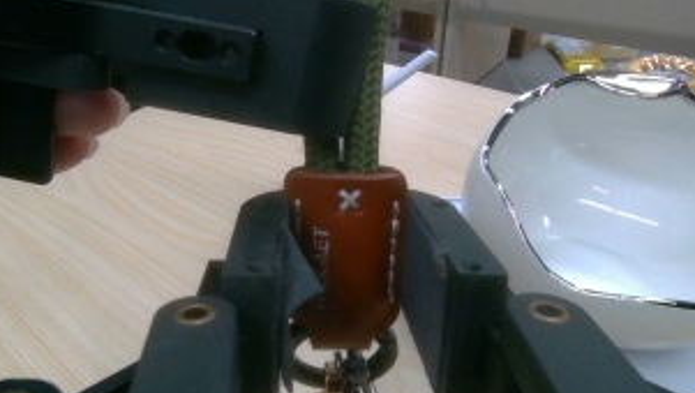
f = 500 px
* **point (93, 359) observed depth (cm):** 25
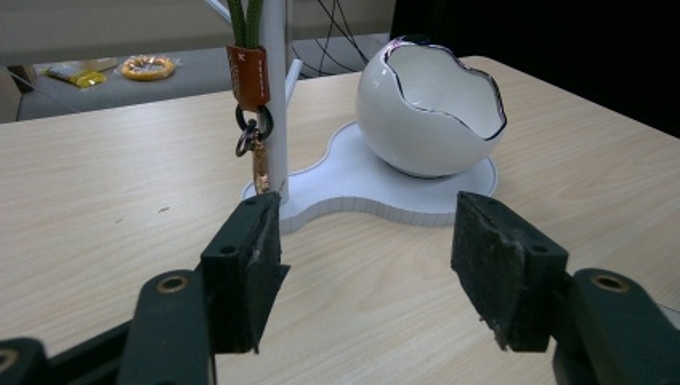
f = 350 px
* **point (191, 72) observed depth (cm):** 208
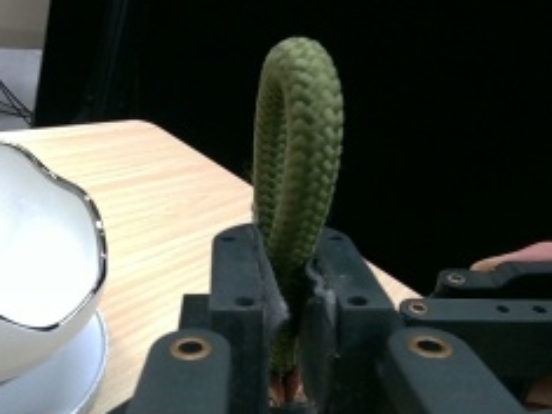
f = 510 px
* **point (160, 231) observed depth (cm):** 45
